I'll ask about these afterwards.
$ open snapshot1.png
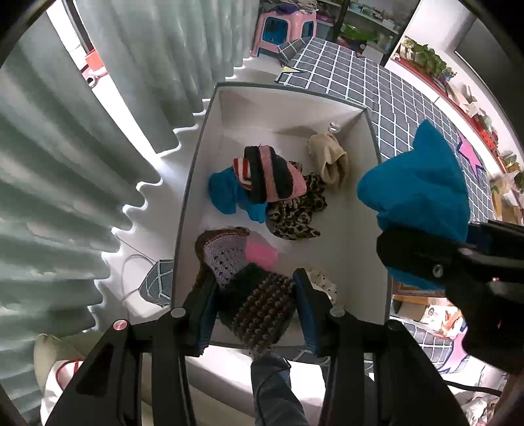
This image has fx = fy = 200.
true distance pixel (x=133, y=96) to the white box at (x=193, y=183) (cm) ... 62
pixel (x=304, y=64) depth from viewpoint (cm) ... 34
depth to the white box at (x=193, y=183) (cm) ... 18
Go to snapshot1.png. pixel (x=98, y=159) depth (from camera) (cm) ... 47
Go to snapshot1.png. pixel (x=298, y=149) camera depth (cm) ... 29
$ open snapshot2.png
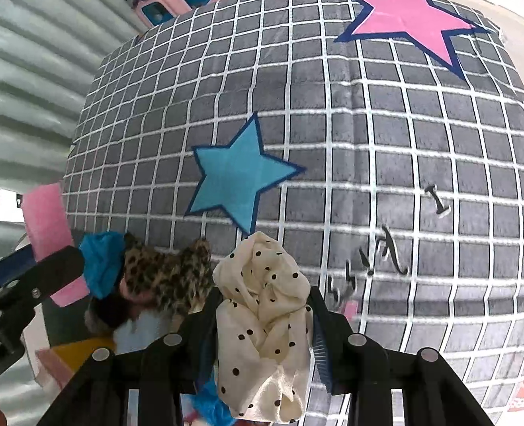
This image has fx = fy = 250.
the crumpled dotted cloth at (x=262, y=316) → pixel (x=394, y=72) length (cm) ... 26
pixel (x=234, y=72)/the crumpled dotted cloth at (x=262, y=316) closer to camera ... crumpled dotted cloth at (x=262, y=316)
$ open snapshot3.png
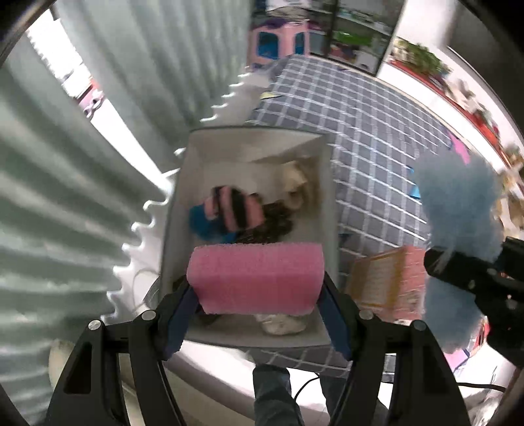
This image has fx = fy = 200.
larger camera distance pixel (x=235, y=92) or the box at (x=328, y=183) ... pixel (x=235, y=92)
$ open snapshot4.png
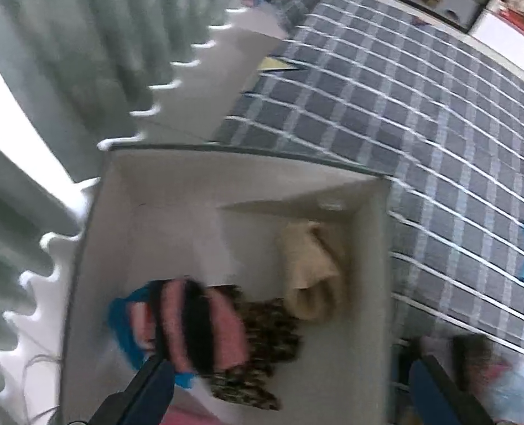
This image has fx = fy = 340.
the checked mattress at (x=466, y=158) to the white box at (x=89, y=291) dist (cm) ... 41
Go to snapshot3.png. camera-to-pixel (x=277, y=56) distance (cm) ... 102
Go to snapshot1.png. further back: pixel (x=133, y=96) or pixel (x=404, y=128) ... pixel (x=133, y=96)
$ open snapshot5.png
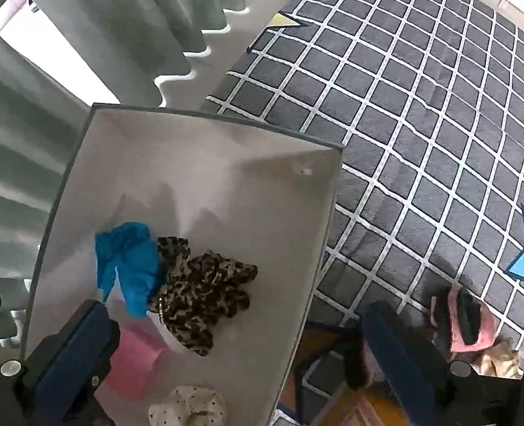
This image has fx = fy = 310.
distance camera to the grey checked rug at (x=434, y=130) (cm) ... 28
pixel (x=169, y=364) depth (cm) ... 26
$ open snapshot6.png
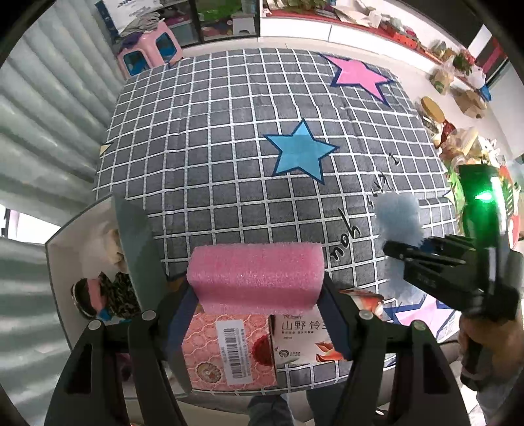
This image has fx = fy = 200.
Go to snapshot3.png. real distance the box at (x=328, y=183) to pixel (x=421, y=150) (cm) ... 36
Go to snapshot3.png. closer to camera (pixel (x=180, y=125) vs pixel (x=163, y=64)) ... pixel (x=163, y=64)
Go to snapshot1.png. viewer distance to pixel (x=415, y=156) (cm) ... 7
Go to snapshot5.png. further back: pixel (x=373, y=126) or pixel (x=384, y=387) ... pixel (x=373, y=126)
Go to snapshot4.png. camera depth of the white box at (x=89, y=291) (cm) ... 20
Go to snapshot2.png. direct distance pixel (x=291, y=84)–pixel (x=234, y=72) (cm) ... 8
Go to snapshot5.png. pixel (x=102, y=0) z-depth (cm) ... 53
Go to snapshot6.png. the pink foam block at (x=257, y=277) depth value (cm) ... 9
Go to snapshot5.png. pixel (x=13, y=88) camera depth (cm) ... 46
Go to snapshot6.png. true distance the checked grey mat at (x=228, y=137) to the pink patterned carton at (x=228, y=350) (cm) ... 32
